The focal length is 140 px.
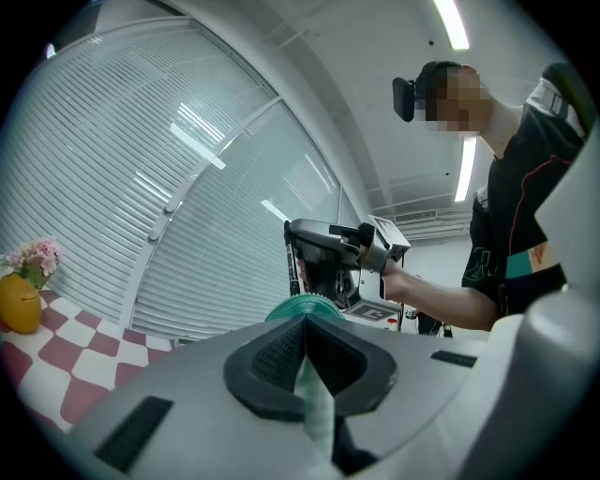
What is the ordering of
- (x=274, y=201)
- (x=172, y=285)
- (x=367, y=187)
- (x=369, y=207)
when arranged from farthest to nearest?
(x=369, y=207), (x=367, y=187), (x=274, y=201), (x=172, y=285)

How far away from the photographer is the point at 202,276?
0.427 m

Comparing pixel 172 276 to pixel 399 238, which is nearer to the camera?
pixel 399 238

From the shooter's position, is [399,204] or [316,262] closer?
[316,262]

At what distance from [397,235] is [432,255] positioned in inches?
135.89

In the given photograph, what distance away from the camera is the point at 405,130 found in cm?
145.5

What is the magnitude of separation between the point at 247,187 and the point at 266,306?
556 millimetres

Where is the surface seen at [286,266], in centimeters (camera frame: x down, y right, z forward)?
(13.1, -7.9, 74.7)

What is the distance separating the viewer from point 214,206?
0.481 m

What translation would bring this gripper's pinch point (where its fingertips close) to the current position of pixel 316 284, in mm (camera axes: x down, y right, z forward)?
(11, 15, 99)

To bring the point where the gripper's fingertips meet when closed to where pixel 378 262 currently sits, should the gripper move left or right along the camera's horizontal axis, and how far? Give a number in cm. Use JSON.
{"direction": "right", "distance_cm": 8.9}

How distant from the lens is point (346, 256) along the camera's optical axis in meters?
0.190

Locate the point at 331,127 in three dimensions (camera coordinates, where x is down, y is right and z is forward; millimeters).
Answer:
(-1532, 402, 1567)

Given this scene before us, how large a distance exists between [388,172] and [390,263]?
2.724 m

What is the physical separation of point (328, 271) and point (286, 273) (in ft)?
1.837

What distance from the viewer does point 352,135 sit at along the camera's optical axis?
1786mm

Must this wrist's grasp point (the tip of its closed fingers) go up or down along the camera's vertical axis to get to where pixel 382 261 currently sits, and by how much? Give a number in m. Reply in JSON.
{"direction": "up", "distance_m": 0.030}

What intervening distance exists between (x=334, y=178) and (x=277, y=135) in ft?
2.668

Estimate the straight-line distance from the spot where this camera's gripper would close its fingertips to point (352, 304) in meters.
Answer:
0.074

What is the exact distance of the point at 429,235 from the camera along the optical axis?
2.373 m

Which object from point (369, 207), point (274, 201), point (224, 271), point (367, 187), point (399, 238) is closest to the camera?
point (399, 238)

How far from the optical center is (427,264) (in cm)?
238.2

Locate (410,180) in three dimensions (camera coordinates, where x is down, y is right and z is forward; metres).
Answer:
(-1.142, 2.001, 2.105)

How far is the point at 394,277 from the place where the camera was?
17.6 cm

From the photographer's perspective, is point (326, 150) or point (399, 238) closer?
point (399, 238)

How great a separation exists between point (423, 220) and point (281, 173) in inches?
116.10

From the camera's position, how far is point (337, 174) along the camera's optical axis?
146.1 cm
